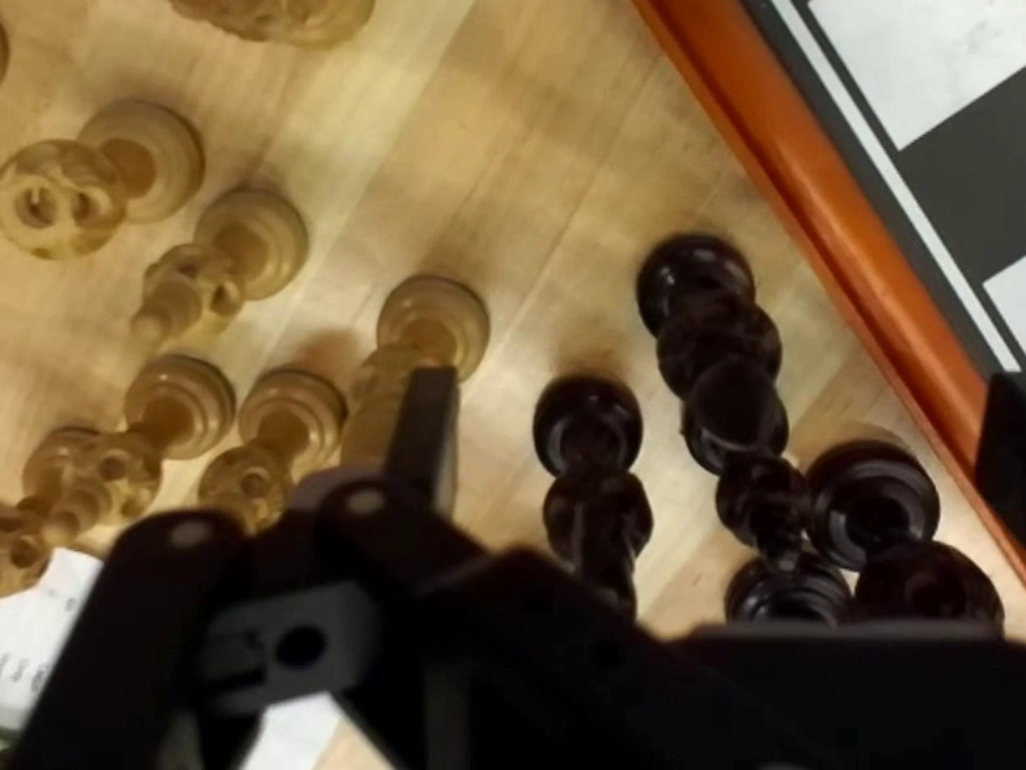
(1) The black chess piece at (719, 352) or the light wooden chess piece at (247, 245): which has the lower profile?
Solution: light wooden chess piece
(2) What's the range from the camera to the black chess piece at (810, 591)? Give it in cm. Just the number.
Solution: 26.4
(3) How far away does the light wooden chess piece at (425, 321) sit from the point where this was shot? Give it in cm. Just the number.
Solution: 24.3
